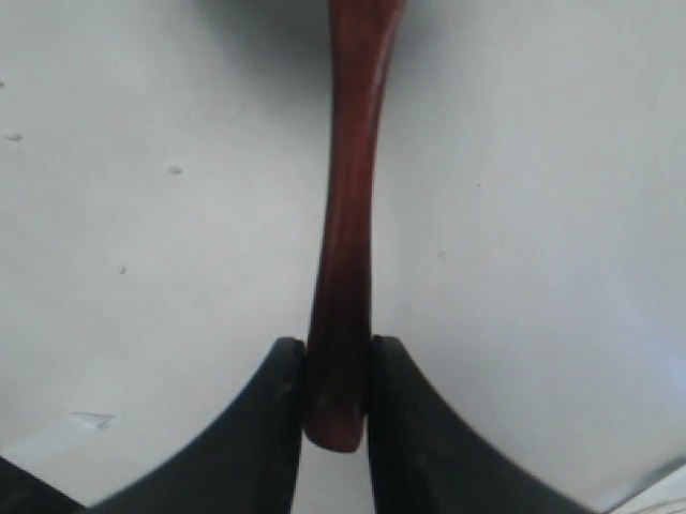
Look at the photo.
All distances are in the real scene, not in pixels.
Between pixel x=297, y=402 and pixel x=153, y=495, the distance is 36 mm.
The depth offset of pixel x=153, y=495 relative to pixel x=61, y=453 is -209 mm.
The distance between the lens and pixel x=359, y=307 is 106 mm.
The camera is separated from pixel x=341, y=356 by 107 mm.
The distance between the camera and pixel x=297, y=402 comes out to 95 mm.
